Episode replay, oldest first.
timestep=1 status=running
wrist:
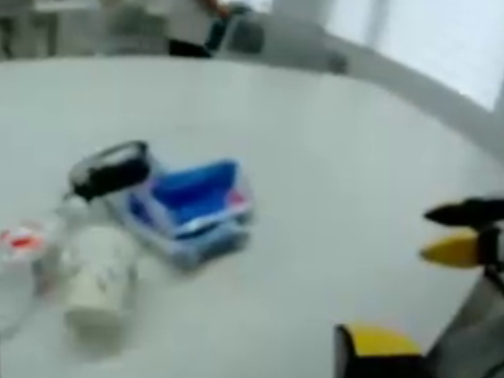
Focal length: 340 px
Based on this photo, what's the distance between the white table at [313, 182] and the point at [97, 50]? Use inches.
93.9 in
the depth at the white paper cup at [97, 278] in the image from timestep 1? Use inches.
9.3 in
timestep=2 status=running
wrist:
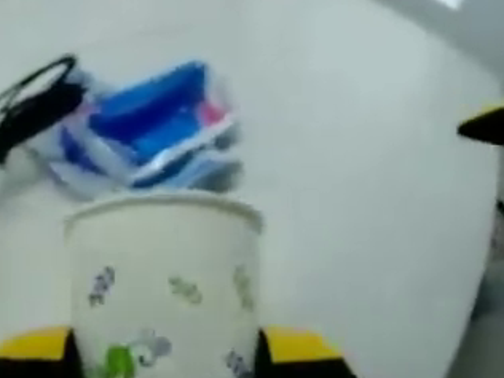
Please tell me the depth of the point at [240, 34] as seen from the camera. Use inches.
22.7 in
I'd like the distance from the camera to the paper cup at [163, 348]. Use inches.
3.1 in
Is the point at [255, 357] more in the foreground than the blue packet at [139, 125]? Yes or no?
yes
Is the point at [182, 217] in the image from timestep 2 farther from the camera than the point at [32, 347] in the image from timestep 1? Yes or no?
no
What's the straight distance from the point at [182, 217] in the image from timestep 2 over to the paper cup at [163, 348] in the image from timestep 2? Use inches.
1.4 in
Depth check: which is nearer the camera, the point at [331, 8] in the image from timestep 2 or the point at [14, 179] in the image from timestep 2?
the point at [14, 179] in the image from timestep 2
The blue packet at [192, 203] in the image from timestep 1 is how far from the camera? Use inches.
16.2 in
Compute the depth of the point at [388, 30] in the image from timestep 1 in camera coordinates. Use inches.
91.9 in
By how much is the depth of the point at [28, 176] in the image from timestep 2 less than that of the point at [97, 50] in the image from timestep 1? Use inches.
81.7 in
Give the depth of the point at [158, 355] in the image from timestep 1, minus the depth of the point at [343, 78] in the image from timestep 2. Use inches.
-11.3 in
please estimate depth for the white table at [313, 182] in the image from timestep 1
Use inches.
23.9 in
